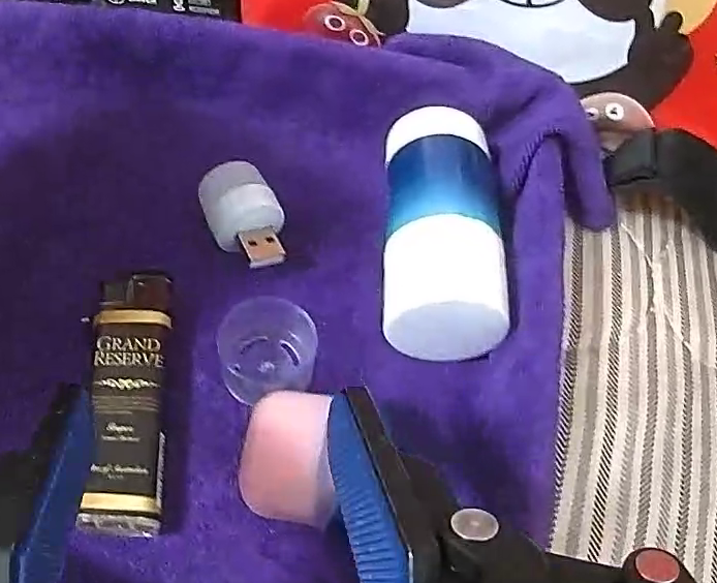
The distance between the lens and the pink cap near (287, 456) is 0.150 metres.
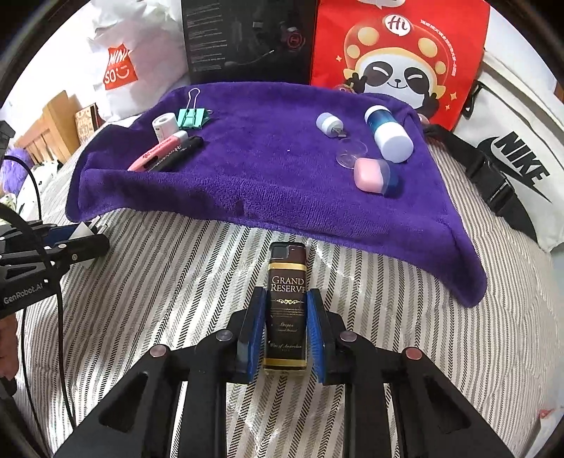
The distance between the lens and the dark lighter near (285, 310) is 0.111 metres.
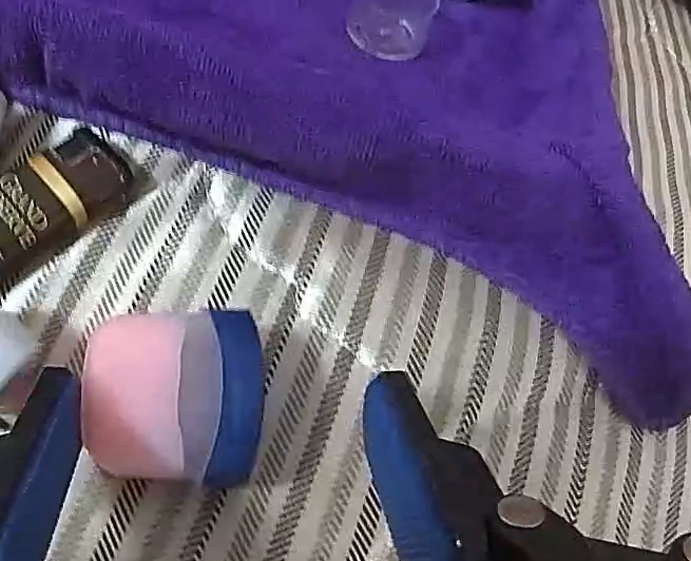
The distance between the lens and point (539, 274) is 0.156 metres.
